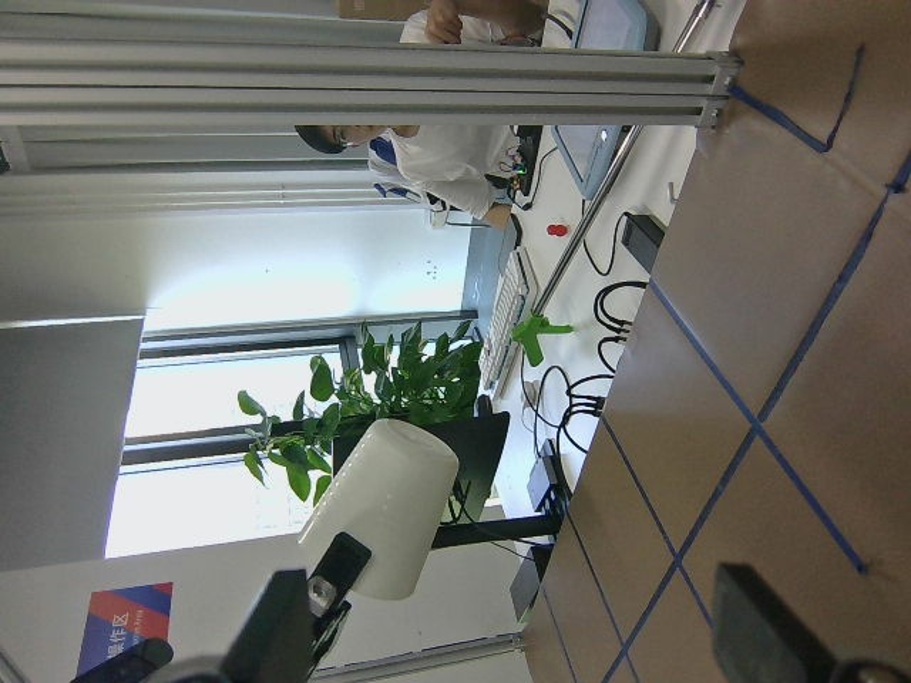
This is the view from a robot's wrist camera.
fingertip-to-cup located at column 386, row 507 lateral offset (mm; count right as positive):
-51
fingertip plane to the cup located at column 386, row 507 (mm):
192
